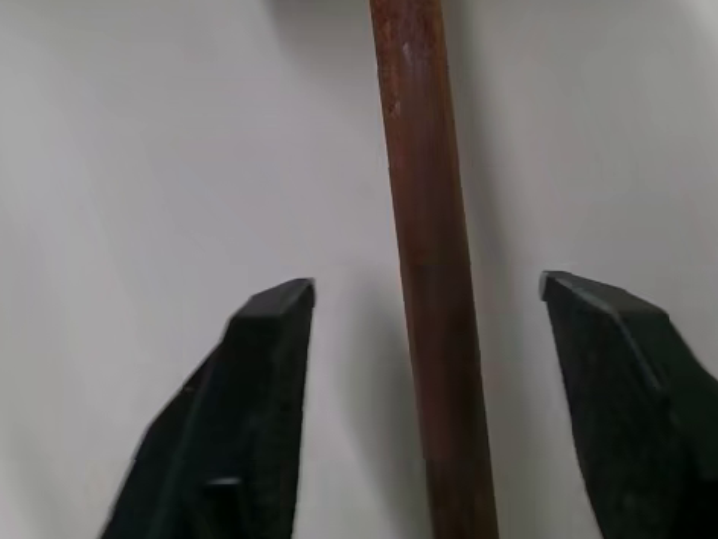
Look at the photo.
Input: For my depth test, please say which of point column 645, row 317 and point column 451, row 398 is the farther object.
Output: point column 451, row 398
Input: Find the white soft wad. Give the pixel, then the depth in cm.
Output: white soft wad not found
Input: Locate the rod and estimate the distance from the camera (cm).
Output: column 408, row 73, 10 cm
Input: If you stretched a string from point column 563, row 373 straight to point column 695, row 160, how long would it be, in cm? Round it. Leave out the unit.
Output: 7
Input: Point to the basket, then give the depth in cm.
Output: no basket in view
